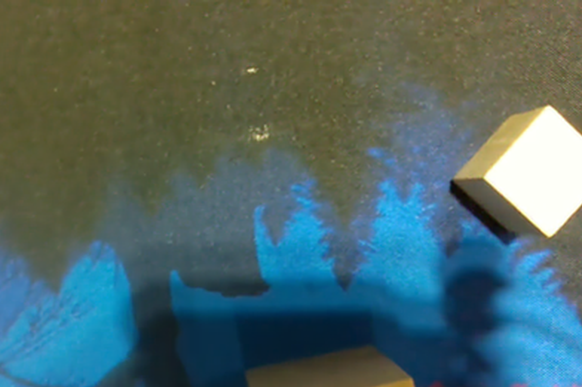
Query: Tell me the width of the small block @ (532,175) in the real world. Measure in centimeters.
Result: about 3.7 centimeters
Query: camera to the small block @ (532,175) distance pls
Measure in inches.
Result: about 8.4 inches
